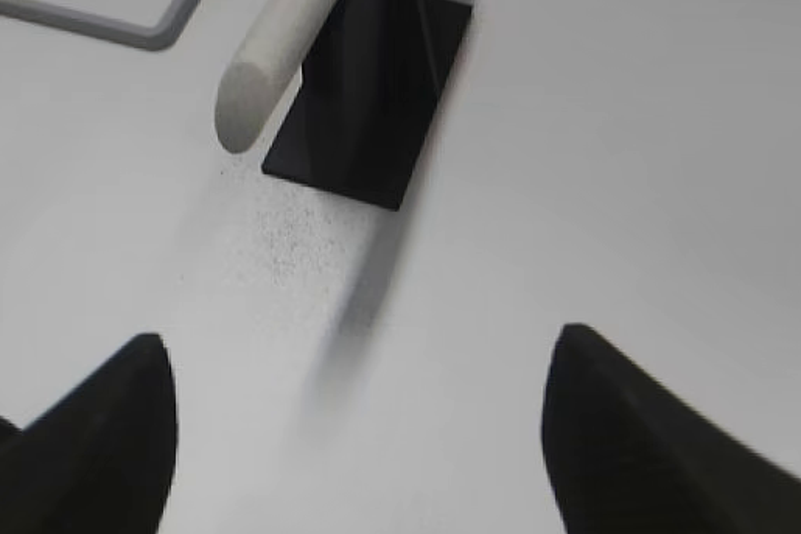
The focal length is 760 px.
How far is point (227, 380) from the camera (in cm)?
34.9
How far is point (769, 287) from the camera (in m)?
0.37
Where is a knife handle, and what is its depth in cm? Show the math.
Location: (279, 42)
Opposite edges: (270, 1), (319, 30)
Apparent size = sqrt((319 - 270)^2 + (30 - 1)^2) = 57 px
True size ≈ 2.1 cm
Distance from the camera = focal length * true size / apparent size = 760 * 2.1 / 57 = 28.0 cm
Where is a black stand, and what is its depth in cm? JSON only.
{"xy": [378, 63], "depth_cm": 38.2}
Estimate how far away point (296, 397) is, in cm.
34.5
